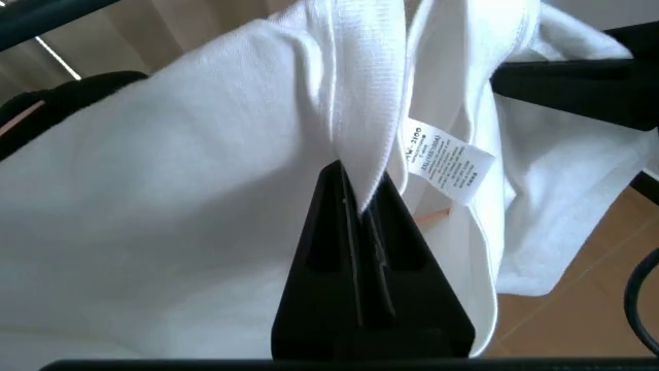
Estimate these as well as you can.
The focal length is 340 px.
For my depth test, please say which of the point at x=57, y=99 and the point at x=158, y=57 is the farther object. point at x=158, y=57
What's the depth to the point at x=505, y=333, in inches? Leave out the unit. 40.1
Which is nearer to the camera, would you say: the point at x=26, y=29 or the point at x=598, y=277? point at x=26, y=29
Depth to the point at x=626, y=331, please. Give it in inches. Leave out the unit. 37.6
10 inches: is the point at x=138, y=61 farther than that from the camera? Yes
Tell me how far it is between the point at x=158, y=57 and the point at x=598, y=277. Give it in inches. Leave out the unit. 53.6
how far away is the point at x=505, y=333 from the point at x=57, y=99
Give it in inches. Leave out the unit. 47.3
Report the point-to-point distance between the point at x=138, y=61 and the point at x=626, y=331. Give it in inches. Leave out the unit. 56.2
